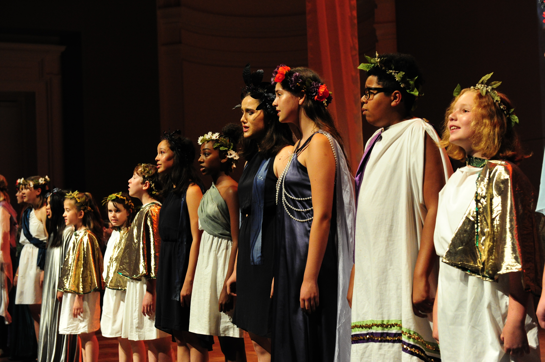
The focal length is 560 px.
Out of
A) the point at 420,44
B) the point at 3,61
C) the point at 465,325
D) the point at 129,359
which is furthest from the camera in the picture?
the point at 3,61

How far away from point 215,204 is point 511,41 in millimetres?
3197

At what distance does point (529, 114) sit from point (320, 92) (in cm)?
301

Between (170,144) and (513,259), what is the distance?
235cm

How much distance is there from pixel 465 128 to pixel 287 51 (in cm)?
662

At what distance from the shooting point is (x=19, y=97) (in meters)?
7.82

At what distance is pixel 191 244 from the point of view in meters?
3.26

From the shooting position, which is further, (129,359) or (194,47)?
(194,47)

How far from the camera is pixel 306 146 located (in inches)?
88.1

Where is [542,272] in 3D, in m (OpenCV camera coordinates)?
(0.77, 0.26, 1.62)

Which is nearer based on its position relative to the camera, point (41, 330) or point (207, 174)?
point (207, 174)

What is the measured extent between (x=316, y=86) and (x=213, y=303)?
1324mm

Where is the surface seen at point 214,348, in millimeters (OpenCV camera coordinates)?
(-533, 1529, 5145)

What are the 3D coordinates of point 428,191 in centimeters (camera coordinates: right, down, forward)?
(53, 4, 193)

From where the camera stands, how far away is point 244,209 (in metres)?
2.71

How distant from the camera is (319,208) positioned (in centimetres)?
211

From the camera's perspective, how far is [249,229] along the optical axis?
2.63 meters

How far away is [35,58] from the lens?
7.56 metres

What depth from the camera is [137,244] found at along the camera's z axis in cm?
355

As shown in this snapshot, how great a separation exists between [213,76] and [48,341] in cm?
470

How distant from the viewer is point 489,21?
502cm

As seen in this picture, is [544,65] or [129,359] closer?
[129,359]

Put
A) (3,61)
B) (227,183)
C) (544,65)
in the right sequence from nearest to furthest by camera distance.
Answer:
1. (227,183)
2. (544,65)
3. (3,61)
